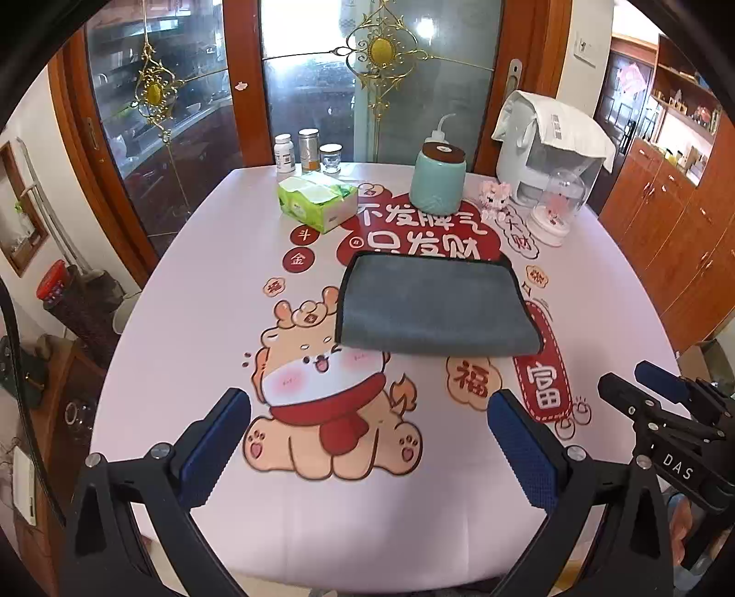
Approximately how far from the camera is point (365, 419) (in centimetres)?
31.5

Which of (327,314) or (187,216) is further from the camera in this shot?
(187,216)

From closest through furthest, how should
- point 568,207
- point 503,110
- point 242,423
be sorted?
point 242,423 < point 568,207 < point 503,110

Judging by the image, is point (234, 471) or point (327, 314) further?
point (327, 314)

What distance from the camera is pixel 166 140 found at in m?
0.635

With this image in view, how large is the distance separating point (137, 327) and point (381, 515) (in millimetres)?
475

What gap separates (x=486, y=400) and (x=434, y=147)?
1.521 ft

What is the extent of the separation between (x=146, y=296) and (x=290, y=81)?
622mm

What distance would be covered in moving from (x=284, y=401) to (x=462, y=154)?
53.3 cm

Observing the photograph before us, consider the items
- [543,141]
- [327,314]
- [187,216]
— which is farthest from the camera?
[187,216]

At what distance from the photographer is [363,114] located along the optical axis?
2.072 ft

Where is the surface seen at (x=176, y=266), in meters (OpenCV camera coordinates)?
(-0.371, -0.089, 0.461)

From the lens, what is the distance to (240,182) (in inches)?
25.65

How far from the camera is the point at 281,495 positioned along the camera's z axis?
25.5cm

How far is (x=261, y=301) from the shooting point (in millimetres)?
414

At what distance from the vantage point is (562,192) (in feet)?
1.498

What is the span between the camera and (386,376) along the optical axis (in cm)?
34.8

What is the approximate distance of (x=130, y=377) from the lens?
0.320m

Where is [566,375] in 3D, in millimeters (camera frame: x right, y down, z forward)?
(308, 99, 346)

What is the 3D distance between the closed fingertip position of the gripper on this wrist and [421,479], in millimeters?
218

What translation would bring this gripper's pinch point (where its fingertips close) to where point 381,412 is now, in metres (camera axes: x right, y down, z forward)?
(0.020, 0.085, 0.190)

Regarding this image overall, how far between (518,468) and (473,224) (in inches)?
22.06

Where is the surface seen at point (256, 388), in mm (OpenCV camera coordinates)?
(-138, 98, 331)

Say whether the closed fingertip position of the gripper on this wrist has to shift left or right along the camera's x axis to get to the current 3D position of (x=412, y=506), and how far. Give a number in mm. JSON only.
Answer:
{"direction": "right", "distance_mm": 52}

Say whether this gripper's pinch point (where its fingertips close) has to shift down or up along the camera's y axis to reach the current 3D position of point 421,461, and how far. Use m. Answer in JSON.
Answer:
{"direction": "down", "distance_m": 0.136}

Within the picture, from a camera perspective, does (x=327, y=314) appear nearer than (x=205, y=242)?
Yes

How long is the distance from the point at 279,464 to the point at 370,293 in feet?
0.859
